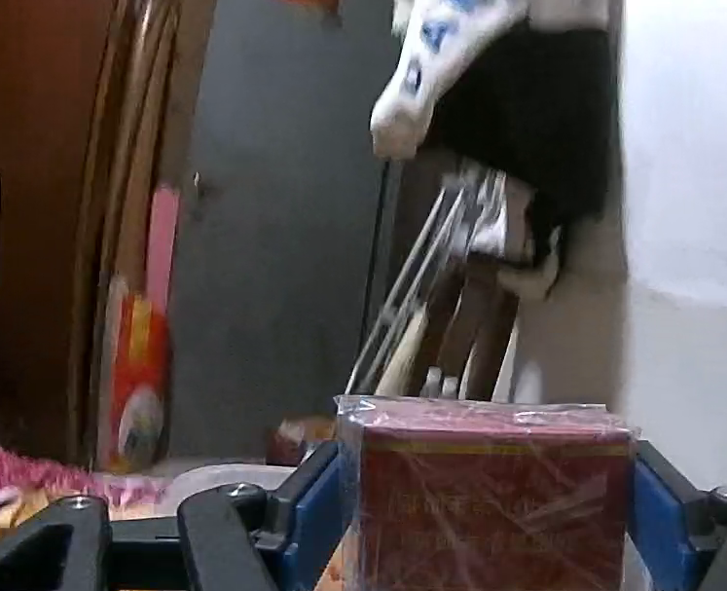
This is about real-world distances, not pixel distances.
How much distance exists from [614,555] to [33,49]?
2379 millimetres

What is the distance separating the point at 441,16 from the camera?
3.828 feet

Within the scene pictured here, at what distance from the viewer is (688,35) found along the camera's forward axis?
1.154 meters

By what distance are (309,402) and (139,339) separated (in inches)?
28.08

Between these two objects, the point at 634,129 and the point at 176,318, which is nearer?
the point at 634,129

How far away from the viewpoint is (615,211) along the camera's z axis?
4.369 feet

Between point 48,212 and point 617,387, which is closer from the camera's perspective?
point 617,387

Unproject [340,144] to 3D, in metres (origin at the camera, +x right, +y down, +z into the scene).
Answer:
(-0.097, -0.570, 2.726)

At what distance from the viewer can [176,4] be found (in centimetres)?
261.4

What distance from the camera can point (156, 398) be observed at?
2505mm

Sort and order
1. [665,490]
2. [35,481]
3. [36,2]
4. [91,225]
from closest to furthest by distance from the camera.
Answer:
[665,490], [35,481], [36,2], [91,225]

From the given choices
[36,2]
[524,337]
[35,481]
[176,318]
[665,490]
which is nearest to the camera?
[665,490]

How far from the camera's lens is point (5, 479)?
106.0 cm

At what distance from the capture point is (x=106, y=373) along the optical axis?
2.388 metres

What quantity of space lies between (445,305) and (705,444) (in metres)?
0.934

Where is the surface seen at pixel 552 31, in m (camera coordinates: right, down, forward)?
(0.356, -0.518, 1.318)

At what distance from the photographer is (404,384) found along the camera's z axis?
6.121 ft

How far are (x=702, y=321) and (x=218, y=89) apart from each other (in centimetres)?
200.5

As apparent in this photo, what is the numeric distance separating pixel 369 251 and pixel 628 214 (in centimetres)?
159.2

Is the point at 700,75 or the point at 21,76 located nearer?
the point at 700,75

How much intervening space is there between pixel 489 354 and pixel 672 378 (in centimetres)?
58.6

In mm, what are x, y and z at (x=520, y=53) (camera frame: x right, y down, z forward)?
(281, -451, 1272)

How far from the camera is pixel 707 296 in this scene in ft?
3.508
